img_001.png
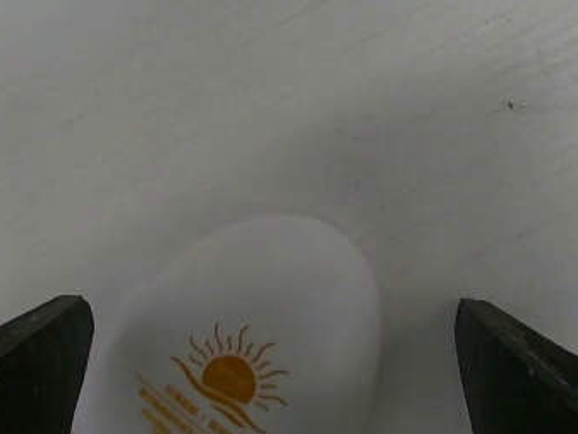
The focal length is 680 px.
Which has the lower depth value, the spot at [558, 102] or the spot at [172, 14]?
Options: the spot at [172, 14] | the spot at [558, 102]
the spot at [558, 102]
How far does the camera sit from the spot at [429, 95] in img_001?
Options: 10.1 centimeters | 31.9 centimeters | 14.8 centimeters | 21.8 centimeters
14.8 centimeters
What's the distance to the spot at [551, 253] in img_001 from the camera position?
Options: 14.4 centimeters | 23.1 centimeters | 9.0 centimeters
14.4 centimeters
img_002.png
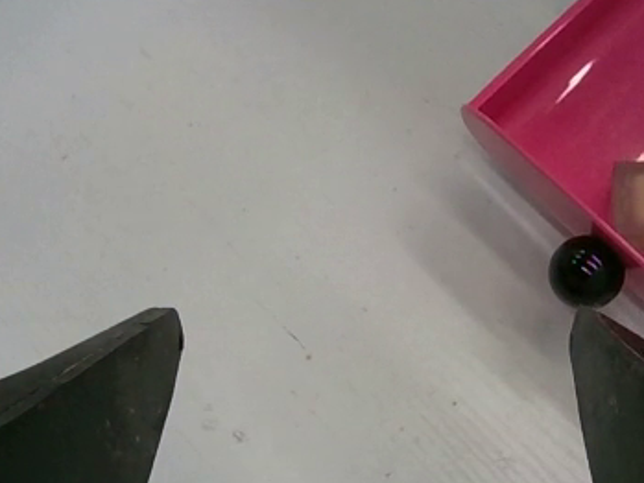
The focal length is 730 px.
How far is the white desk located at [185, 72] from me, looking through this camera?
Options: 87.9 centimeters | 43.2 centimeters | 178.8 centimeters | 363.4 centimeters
43.2 centimeters
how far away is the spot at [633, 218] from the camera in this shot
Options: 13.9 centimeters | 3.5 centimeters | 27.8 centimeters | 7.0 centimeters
27.8 centimeters
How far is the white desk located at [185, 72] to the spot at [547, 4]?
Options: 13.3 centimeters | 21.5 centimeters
21.5 centimeters
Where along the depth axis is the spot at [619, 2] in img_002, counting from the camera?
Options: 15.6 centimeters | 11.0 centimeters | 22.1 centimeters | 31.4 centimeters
31.4 centimeters
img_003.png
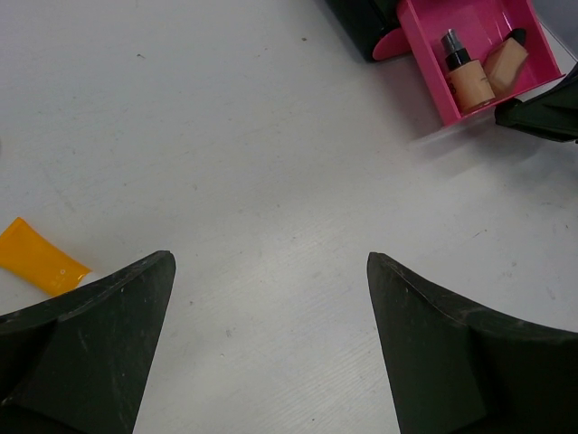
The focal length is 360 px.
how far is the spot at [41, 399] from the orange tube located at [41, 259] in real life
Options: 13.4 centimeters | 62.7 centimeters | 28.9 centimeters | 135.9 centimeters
28.9 centimeters
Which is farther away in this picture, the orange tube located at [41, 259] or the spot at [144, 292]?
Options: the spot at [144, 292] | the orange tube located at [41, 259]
the orange tube located at [41, 259]
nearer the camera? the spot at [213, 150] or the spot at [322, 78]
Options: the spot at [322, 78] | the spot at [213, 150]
the spot at [213, 150]
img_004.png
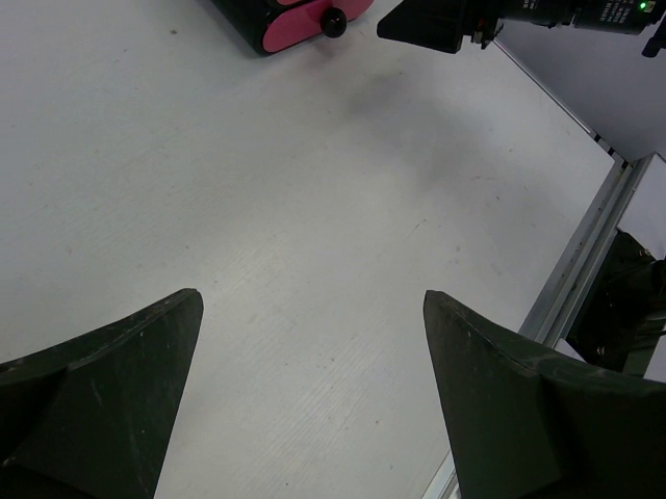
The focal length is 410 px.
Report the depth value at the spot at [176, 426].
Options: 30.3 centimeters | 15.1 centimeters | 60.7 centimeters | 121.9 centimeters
30.3 centimeters
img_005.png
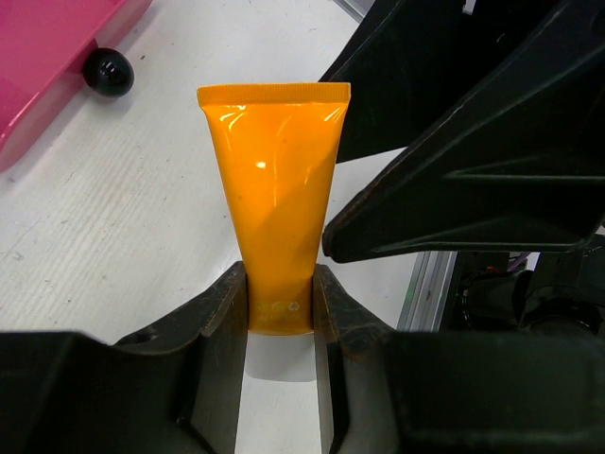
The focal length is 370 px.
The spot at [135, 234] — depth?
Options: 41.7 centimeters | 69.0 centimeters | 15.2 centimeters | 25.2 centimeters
25.2 centimeters
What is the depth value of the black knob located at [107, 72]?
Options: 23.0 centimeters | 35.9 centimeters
23.0 centimeters
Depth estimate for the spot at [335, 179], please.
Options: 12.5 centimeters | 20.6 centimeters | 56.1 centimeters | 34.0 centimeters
34.0 centimeters
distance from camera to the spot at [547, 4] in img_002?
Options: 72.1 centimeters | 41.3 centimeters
41.3 centimeters
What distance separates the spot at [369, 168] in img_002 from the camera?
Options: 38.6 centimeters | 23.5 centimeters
38.6 centimeters
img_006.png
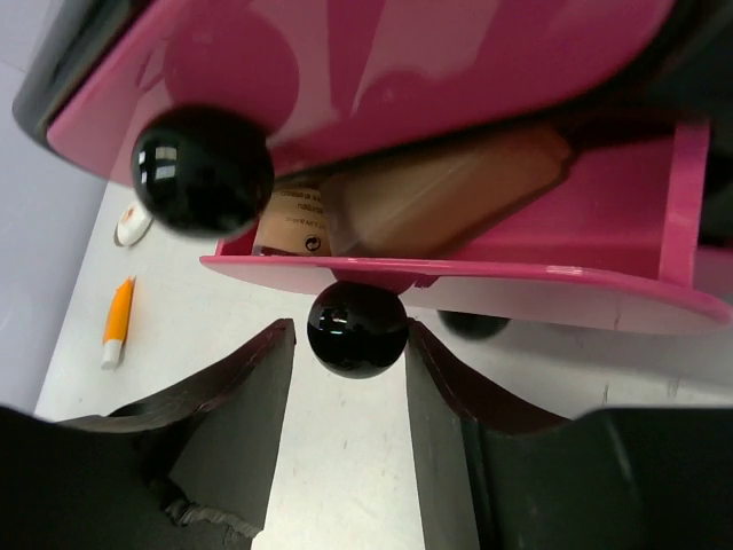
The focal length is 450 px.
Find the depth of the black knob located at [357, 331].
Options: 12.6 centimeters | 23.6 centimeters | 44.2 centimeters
12.6 centimeters
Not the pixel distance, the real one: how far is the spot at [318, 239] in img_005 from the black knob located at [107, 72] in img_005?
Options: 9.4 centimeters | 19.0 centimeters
19.0 centimeters
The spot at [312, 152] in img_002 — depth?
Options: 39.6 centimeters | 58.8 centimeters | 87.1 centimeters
39.6 centimeters
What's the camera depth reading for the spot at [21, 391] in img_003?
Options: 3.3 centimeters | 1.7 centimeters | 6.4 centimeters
6.4 centimeters
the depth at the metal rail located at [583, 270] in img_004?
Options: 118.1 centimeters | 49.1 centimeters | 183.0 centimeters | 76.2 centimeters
49.1 centimeters
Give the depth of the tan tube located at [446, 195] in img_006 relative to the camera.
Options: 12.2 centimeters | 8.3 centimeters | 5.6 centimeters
12.2 centimeters
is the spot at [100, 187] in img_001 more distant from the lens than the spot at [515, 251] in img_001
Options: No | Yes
Yes
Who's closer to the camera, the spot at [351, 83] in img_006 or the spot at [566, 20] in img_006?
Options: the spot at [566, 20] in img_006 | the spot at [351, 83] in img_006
the spot at [566, 20] in img_006
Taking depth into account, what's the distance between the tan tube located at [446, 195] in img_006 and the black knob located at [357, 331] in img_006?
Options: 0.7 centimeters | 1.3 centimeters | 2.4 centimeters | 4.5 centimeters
4.5 centimeters
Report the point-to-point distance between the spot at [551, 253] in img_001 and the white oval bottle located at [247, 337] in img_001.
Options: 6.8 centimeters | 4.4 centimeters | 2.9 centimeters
6.8 centimeters
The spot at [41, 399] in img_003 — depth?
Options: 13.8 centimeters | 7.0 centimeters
7.0 centimeters
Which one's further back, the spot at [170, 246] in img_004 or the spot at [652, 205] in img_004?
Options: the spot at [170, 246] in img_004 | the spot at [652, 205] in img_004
the spot at [652, 205] in img_004
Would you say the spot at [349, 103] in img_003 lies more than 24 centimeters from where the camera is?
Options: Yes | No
Yes
